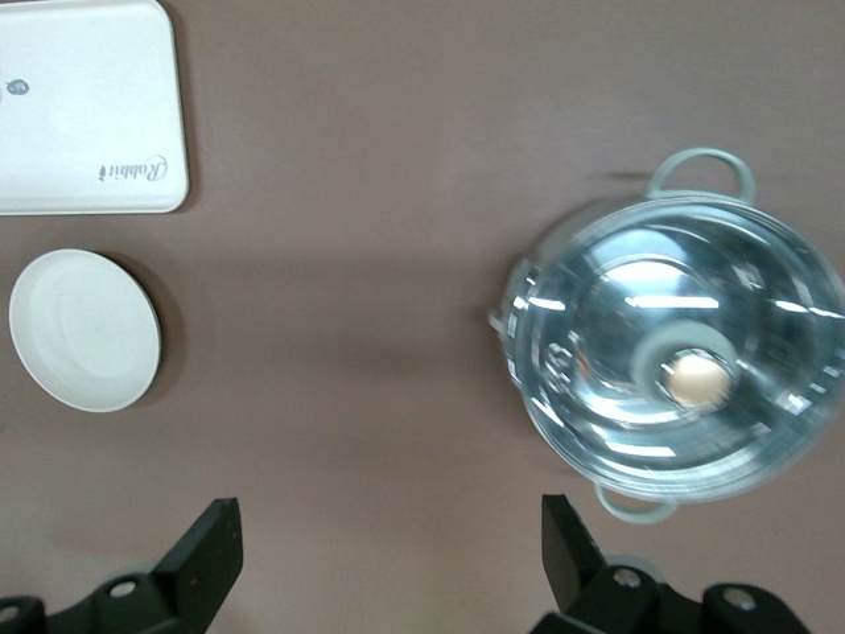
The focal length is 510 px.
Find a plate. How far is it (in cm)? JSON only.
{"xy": [87, 330], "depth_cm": 62.5}
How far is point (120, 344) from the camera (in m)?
0.621
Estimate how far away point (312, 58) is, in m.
0.513
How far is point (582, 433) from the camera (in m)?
0.449
